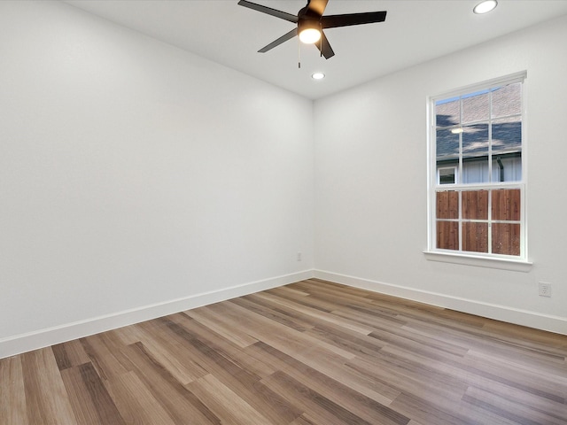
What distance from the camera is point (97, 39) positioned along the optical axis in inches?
106

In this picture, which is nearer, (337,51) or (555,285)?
(555,285)

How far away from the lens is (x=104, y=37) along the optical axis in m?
2.74

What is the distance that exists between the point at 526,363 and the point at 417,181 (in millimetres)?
2075

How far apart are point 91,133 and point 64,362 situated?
1927 mm

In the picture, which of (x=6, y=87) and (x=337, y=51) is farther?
(x=337, y=51)

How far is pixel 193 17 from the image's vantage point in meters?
2.68

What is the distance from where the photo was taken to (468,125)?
330 centimetres

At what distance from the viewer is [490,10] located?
8.34 ft

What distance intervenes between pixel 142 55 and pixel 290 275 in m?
3.33

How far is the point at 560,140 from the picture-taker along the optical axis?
266 centimetres

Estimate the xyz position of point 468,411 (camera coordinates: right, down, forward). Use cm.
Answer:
(105, 113, 166)

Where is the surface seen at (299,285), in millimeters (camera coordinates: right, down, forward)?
(230, 1084, 4332)

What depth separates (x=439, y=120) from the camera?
353 cm

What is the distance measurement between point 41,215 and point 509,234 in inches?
173

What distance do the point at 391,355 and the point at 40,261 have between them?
2962 millimetres

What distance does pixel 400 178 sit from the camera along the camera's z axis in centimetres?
375

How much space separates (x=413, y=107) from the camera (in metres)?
3.61

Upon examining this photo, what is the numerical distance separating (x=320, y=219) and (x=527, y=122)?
9.09 feet

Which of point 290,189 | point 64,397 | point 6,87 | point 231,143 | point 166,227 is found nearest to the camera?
point 64,397

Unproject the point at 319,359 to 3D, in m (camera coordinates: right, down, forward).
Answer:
(0.27, 1.13, 2.23)

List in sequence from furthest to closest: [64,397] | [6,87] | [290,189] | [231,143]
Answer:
[290,189]
[231,143]
[6,87]
[64,397]

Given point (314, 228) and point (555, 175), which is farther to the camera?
point (314, 228)
